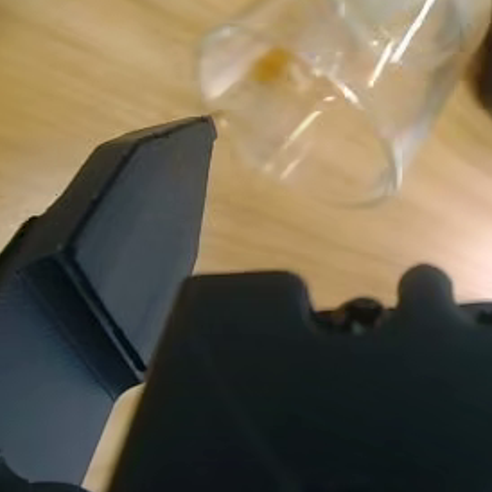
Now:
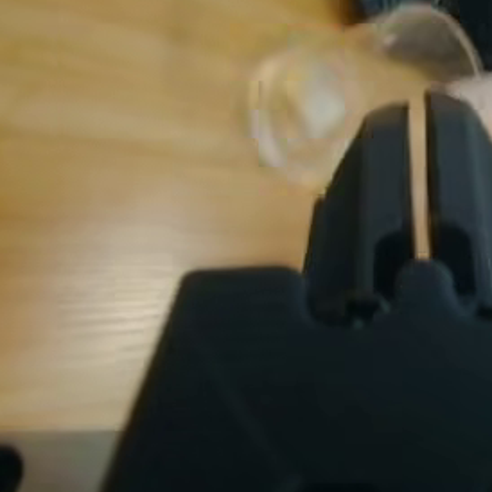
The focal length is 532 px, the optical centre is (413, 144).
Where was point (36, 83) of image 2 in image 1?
[245, 79]
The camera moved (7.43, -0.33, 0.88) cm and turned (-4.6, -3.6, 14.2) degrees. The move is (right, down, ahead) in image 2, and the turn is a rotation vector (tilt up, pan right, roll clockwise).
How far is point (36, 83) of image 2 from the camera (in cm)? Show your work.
Match in image 1: (245, 79)
Lens distortion: small
Corrected for the turn = (245, 79) rotated by (4.6, 3.6, -14.2) degrees = (263, 76)
Parallax in x = 263 - 36 = 227 px
Pixels from centre = 263 - 413 = -150 px
Depth = (focal length · move right - pixels from centre · move ahead) / parallax = (532 · 7.43 - (-150) · 0.88) / 227 = (3952.76 - (-132)) / 227 = 4084.76 / 227 = 18.0 cm
